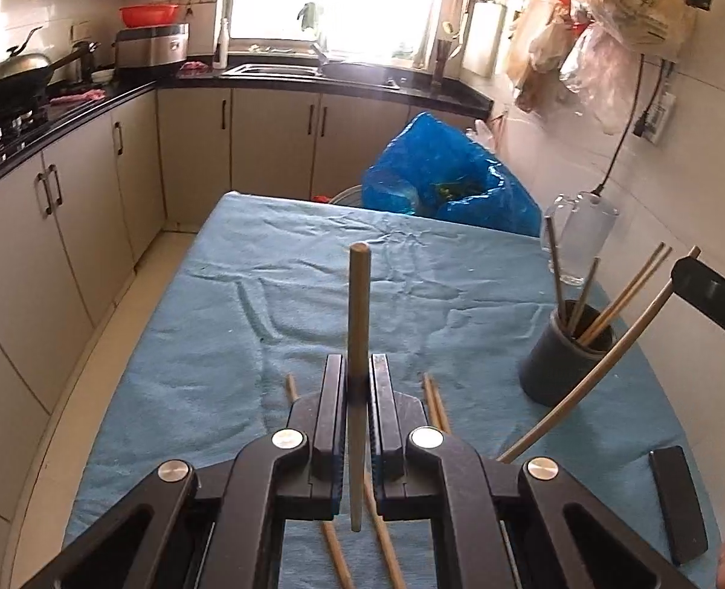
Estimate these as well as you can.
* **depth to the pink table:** can't see any pink table
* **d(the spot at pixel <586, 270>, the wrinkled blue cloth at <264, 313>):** 53.8 centimetres
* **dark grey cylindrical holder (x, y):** <573, 361>
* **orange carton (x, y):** orange carton not found
